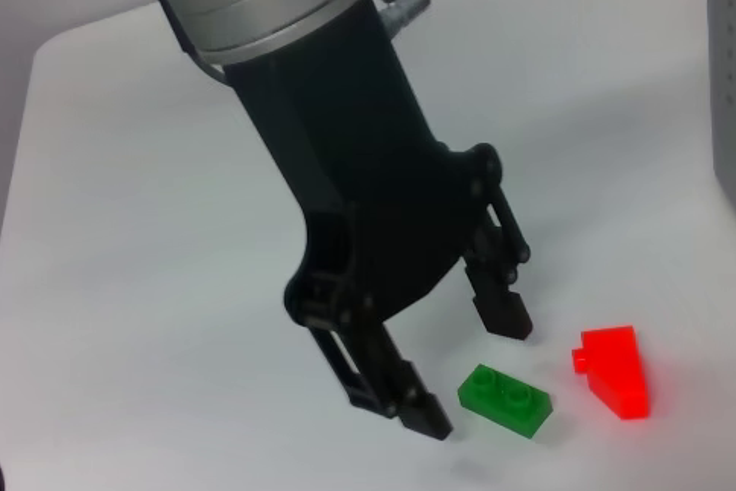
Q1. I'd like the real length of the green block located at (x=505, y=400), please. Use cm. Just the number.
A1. 3.2

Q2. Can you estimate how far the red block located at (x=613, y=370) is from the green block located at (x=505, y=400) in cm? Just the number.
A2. 4.0

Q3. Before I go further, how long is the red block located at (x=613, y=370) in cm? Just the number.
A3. 3.3

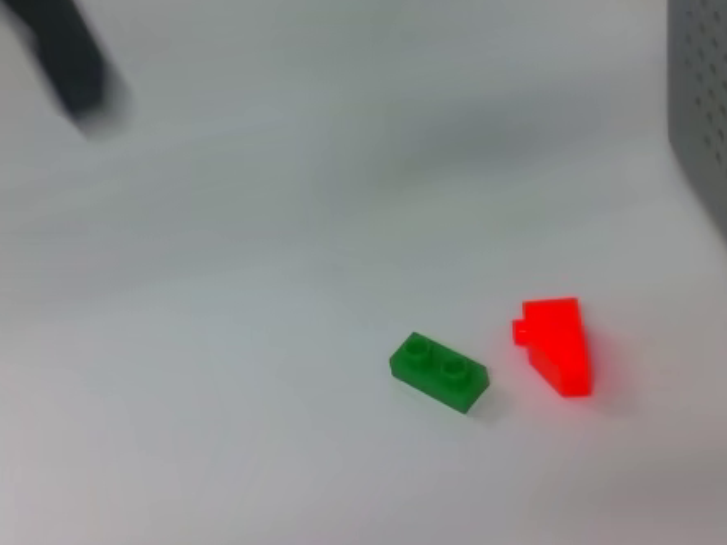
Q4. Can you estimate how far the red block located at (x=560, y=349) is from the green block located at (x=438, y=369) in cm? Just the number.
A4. 4.1

